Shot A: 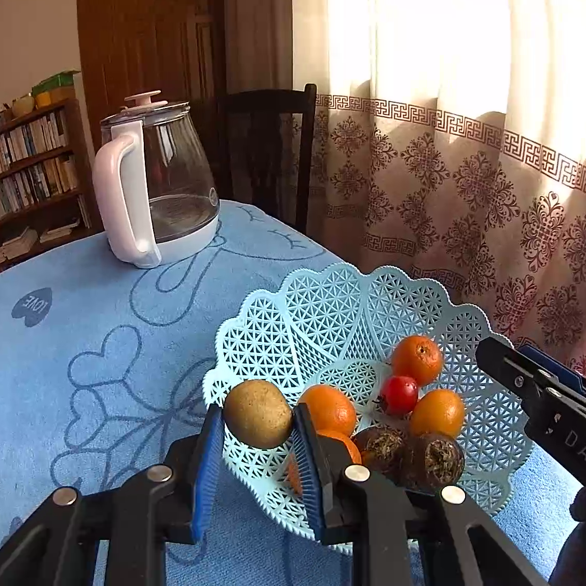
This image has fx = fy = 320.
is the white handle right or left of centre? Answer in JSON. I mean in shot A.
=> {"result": "left"}
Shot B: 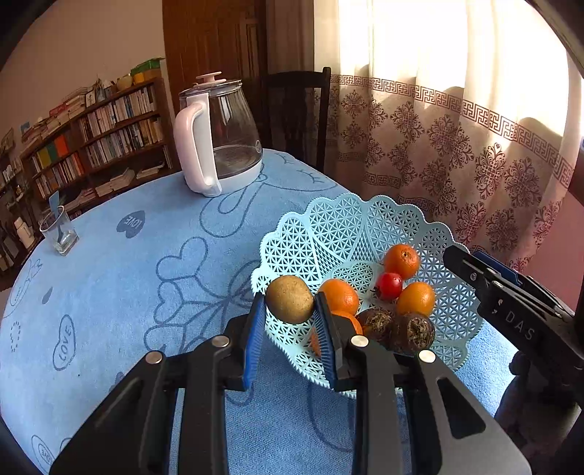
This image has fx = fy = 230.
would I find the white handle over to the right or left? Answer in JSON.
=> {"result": "left"}
